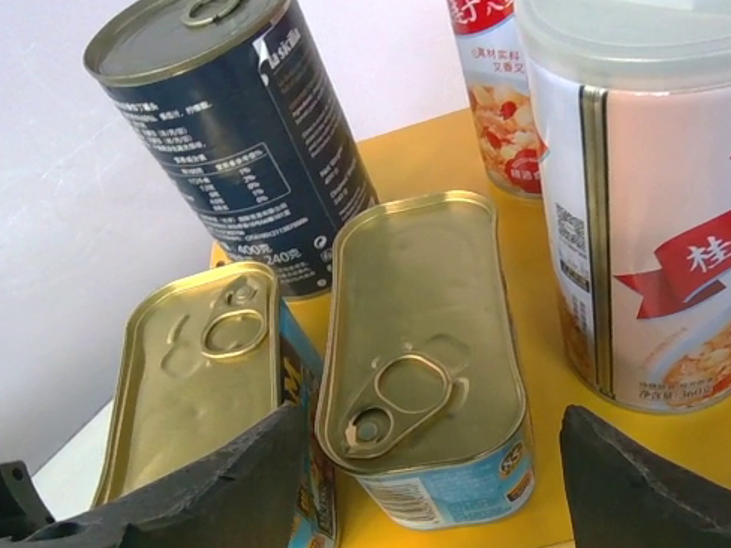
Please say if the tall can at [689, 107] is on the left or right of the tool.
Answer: right
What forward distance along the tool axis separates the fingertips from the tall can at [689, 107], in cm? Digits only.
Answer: 1.7
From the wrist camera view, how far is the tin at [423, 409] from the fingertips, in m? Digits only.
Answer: 0.006
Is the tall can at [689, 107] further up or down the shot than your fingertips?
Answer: up
